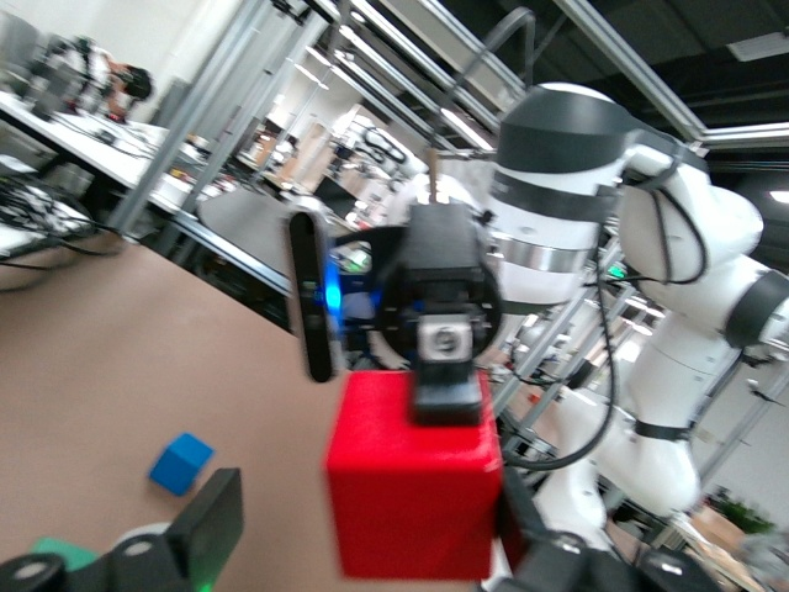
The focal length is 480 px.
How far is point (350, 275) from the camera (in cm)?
24.2
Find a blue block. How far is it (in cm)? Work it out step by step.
Position in the image: (176, 469)
Edge pixels: (163, 451), (197, 474)
Span in the image = √((197 - 163)² + (474 - 451)²) = 41 px
Actual span ≈ 4.9 cm
Distance from the camera = focal length · actual span / span in the image = 480 · 4.9 / 41 = 57.4 cm
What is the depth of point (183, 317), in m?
0.976
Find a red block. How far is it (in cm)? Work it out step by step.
Position in the image: (414, 490)
Edge pixels: (328, 475), (501, 475)
Span in the image = 501 - 328 = 173 px
Actual span ≈ 5.0 cm
Distance from the camera = focal length · actual span / span in the image = 480 · 5.0 / 173 = 13.9 cm
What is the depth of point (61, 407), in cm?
58.3
